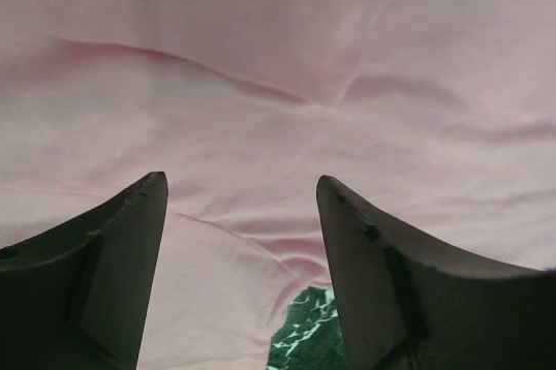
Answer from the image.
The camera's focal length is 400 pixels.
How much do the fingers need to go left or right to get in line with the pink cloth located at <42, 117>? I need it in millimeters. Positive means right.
-86
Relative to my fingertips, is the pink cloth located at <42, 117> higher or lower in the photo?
higher
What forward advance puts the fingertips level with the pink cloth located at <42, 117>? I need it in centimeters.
3.5
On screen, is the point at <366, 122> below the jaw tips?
no
